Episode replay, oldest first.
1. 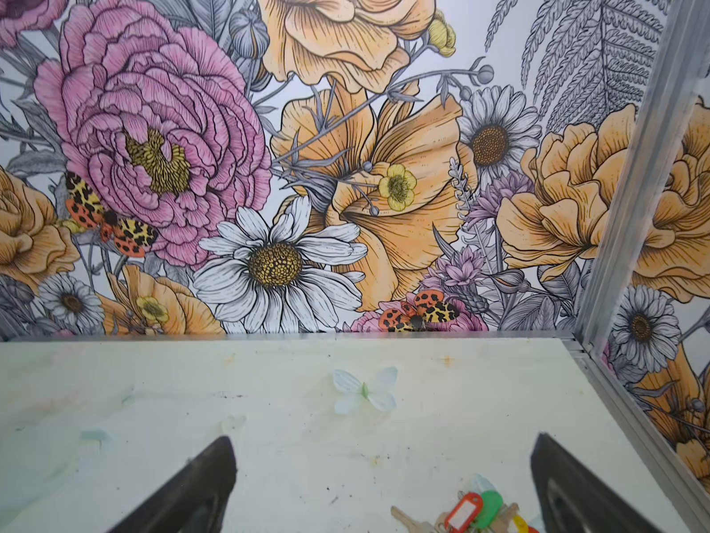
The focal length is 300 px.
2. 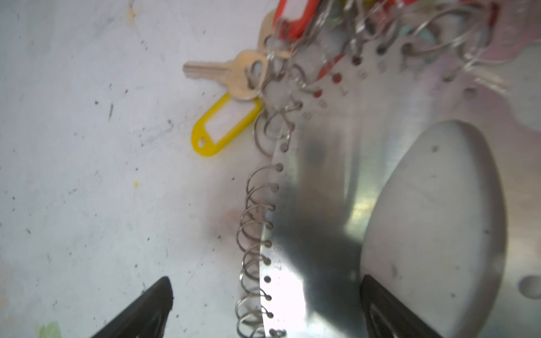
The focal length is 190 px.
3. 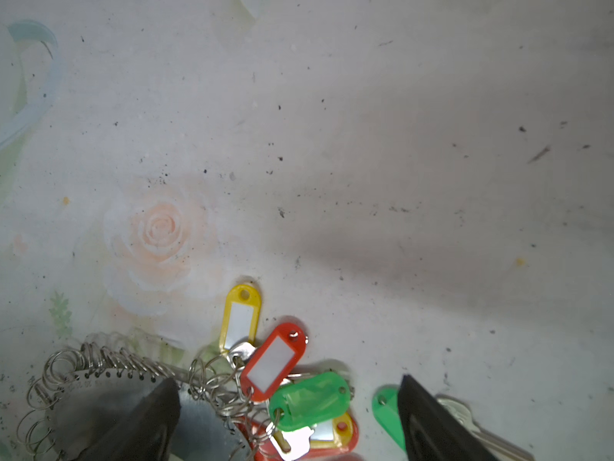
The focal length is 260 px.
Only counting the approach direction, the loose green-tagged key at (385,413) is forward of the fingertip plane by 0.028 m.
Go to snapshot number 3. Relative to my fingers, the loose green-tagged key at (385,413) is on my right.
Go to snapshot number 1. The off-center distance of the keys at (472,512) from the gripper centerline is 0.095 m to the right.
